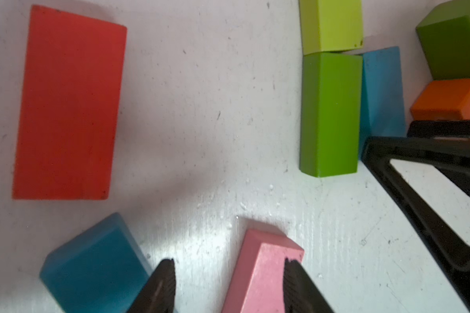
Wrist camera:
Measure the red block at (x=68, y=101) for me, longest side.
Around 0.060 metres.
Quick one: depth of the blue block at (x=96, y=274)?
Around 0.099 metres.
